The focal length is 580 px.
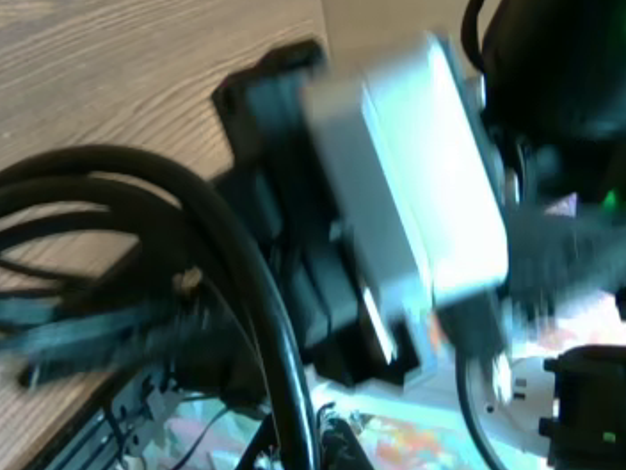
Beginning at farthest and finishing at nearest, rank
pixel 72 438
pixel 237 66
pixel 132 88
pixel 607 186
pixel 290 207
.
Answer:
pixel 237 66, pixel 132 88, pixel 72 438, pixel 607 186, pixel 290 207

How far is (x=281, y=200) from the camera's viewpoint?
14.8cm

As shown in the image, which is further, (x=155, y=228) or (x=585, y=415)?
(x=585, y=415)

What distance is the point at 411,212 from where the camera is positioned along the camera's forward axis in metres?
0.091

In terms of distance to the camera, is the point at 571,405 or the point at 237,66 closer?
the point at 571,405

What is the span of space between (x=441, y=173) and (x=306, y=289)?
6.7 cm

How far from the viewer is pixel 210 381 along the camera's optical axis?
0.511 meters

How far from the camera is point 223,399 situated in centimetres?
48.7

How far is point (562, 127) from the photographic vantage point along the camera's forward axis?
17.9 cm

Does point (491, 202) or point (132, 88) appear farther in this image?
point (132, 88)

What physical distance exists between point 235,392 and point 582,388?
0.262m

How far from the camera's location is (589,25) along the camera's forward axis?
150mm

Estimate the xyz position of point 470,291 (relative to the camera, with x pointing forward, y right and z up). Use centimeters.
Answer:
(9.5, 2.6, -0.9)

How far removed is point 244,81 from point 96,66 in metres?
0.385

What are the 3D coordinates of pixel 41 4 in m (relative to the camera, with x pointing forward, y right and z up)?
(0.434, -0.204, 0.173)

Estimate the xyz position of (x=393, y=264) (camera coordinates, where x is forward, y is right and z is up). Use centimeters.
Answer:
(9.3, 1.3, -0.5)

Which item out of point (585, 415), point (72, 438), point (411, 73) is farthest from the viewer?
point (72, 438)

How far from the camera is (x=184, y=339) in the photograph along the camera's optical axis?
0.142 m

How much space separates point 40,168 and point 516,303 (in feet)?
0.286

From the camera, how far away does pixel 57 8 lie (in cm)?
44.8

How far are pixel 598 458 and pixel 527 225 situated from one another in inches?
13.63

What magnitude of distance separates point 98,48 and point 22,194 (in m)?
0.436

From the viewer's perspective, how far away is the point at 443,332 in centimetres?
10.0
